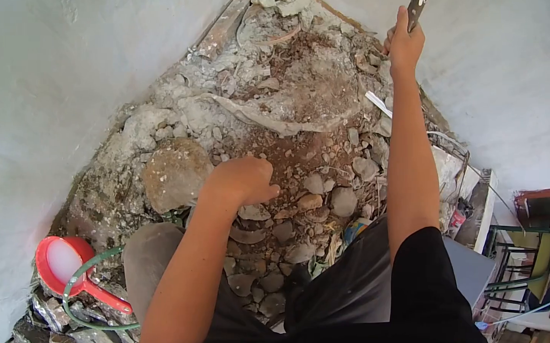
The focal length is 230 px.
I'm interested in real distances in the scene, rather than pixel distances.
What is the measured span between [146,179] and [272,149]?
0.344m

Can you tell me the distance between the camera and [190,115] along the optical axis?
1.894 ft

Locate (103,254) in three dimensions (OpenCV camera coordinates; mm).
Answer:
(-362, 187, 379)

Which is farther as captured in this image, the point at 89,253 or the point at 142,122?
the point at 142,122

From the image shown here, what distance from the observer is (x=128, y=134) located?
519 millimetres

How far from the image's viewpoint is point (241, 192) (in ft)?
0.890

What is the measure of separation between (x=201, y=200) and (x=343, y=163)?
1.682ft

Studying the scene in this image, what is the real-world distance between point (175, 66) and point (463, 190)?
1.229 meters

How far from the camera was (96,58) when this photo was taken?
286mm

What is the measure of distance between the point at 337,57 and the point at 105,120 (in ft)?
2.205

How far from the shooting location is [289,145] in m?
0.650

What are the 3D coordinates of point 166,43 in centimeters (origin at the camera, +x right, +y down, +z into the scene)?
(-27.3, -32.7, 48.4)

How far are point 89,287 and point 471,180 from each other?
136.1cm

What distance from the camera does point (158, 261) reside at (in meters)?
0.263

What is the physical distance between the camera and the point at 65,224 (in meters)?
0.439

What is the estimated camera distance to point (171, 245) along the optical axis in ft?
0.916

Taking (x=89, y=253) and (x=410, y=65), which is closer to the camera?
(x=410, y=65)

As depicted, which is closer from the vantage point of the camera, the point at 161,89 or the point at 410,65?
the point at 410,65

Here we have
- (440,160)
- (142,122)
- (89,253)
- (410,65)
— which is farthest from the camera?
(440,160)

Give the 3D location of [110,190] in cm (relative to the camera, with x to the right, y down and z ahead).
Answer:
(-43.6, 5.9, 51.0)

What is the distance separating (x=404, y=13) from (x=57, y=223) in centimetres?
93.2

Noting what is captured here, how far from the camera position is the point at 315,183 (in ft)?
2.230

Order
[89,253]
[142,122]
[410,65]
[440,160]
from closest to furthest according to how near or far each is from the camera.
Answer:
[410,65]
[89,253]
[142,122]
[440,160]
